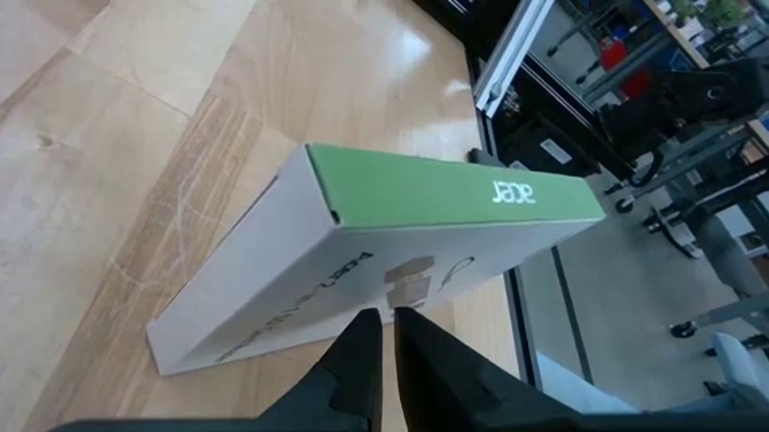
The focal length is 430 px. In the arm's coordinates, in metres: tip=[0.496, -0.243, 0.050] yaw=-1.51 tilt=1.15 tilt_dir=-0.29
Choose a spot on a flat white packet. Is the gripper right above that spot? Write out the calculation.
Flat white packet: at (316, 254)
Spot straight below the gripper: (285, 378)
Gap right in the picture ≈ -0.036 m (measured in the arm's xy plane; from this camera angle, the point appears right of the landing spot)
Gap up in the picture ≈ -0.010 m (measured in the arm's xy plane; from this camera angle, the point appears above the landing spot)
Picture right, in the arm's axes = (cos(yaw), sin(yaw)) = (cos(-1.51), sin(-1.51)) = (0.061, -0.998)
Picture up, in the arm's axes = (-sin(yaw), cos(yaw)) = (0.998, 0.061)
Move = gap right × picture right + gap up × picture up = -0.036 × (0.061, -0.998) + (-0.010) × (0.998, 0.061) = (-0.012, 0.035) m
Target = tip + move = (0.496, -0.243) + (-0.012, 0.035) = (0.484, -0.208) m
Distance to move = √((-0.012)² + 0.035²) = 0.037 m
Lined up (within 0.02 m)? 0.037 ≥ 0.02, so no
